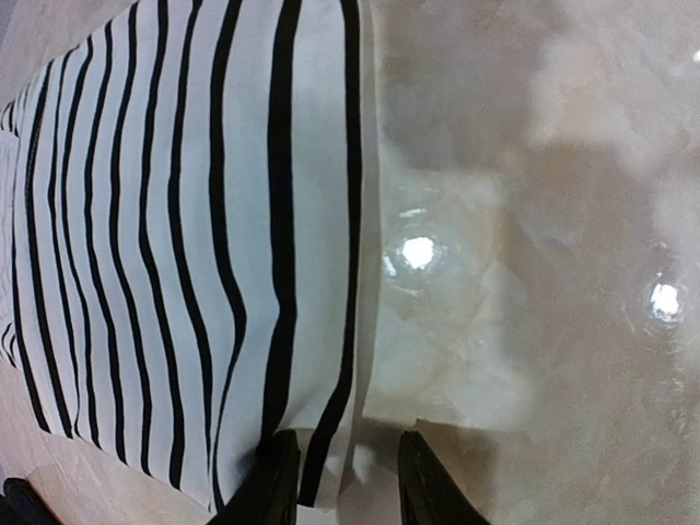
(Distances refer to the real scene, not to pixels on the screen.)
how far pixel x=656, y=188 from pixel x=121, y=340
About 18.2 cm

Which is further off, pixel x=526, y=337 or pixel x=121, y=340?
Pixel x=121, y=340

Tell me if pixel x=386, y=141 is beyond 20 cm from the camera.
No

How much distance separates the camera from pixel x=537, y=310?
About 8.1 cm

Pixel x=251, y=261 is how far from the camera?
About 9.9 cm

